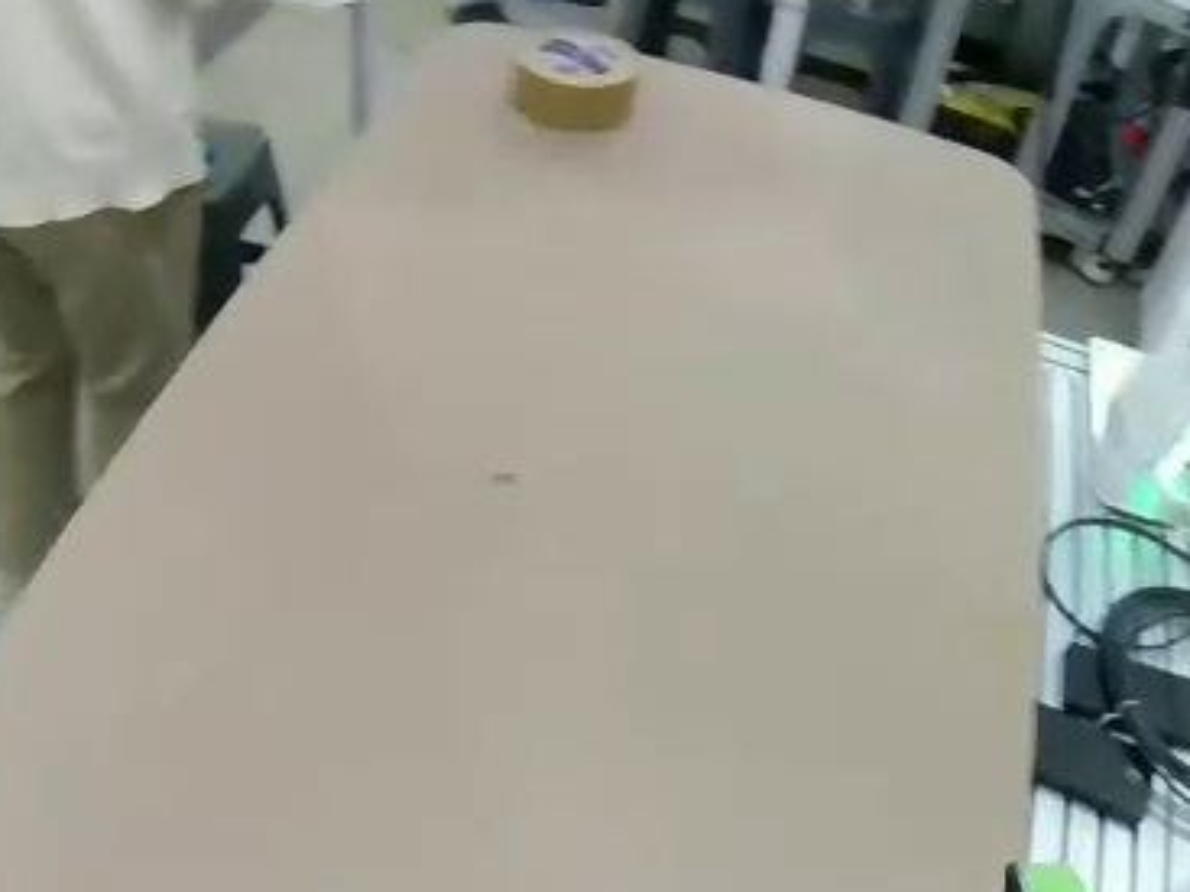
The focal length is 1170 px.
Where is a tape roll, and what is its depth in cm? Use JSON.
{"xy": [572, 79], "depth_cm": 95.7}
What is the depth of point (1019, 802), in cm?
64.1
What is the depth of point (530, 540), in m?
0.716
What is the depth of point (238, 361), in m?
0.778
